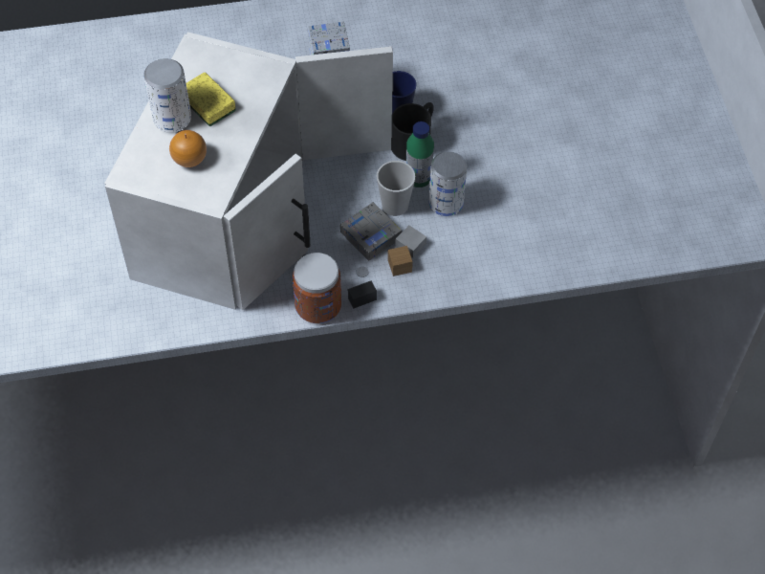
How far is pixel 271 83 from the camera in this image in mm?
2460

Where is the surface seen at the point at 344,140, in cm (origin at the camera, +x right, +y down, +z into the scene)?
(-7.3, -28.2, 269.4)

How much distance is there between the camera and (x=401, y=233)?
8.560 feet

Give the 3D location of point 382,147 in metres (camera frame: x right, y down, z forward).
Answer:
(-0.001, -0.271, 2.731)

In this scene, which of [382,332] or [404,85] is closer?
[404,85]

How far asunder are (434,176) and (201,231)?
0.467m

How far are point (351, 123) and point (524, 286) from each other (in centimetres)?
45.0

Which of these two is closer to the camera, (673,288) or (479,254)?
(479,254)

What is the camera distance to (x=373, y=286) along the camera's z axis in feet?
8.326

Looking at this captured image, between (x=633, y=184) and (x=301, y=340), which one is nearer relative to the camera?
(x=633, y=184)

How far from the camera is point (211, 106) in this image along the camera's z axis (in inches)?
94.37

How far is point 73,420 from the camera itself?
11.226 ft

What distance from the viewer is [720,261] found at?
8.566 feet

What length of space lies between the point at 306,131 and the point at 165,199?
42.1cm

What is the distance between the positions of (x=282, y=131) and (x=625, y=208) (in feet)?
2.195

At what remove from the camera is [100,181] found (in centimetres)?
270.0

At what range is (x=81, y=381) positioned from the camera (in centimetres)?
348.0

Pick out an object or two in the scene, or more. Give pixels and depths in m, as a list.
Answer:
- bottle (420, 153): 2.608 m
- can (448, 184): 2.570 m
